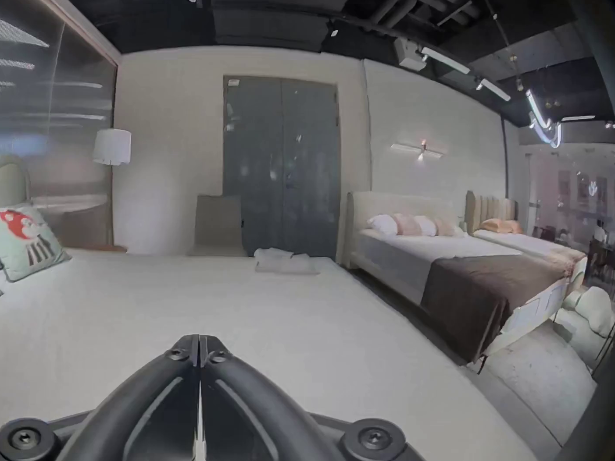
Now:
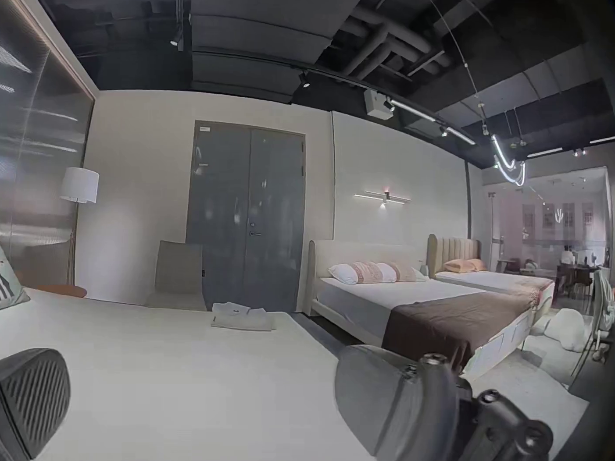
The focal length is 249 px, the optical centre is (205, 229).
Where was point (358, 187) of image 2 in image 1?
[394, 138]
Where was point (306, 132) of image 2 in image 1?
[338, 82]
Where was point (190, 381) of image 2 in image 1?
[237, 323]
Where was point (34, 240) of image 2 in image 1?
[71, 206]
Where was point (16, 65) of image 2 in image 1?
[32, 42]
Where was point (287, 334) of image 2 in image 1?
[332, 276]
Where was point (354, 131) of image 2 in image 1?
[387, 80]
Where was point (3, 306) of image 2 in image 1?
[45, 267]
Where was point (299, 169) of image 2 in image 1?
[334, 119]
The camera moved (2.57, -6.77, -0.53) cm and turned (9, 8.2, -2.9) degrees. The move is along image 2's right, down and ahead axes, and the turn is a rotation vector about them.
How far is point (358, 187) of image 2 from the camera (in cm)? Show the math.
In image 1: (394, 138)
Lens distortion: too large to triangulate
Estimated depth ≈ 302.3 cm
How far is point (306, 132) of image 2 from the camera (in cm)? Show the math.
In image 1: (338, 82)
Lens distortion: too large to triangulate
Estimated depth ≈ 303.2 cm
